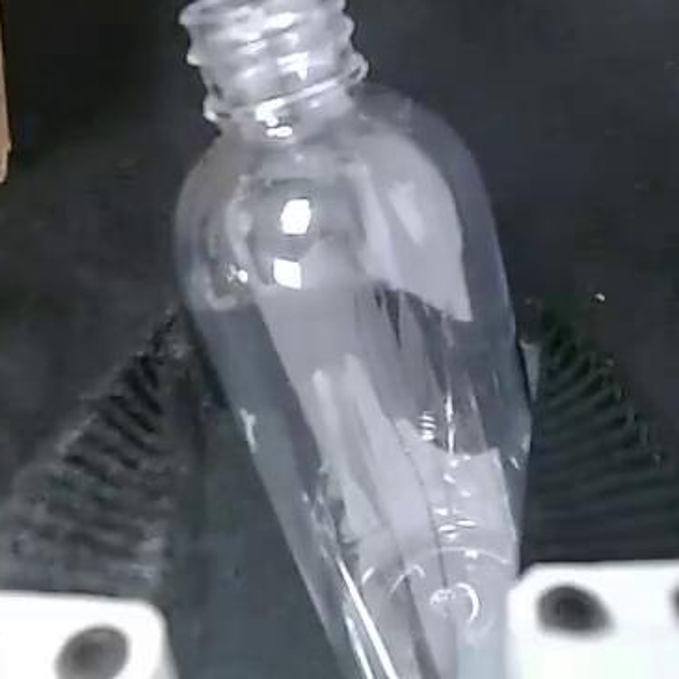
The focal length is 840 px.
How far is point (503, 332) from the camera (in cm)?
13.1
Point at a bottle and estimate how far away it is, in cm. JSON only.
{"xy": [341, 265], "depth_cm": 11.8}
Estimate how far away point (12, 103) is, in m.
0.15
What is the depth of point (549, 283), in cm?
15.6
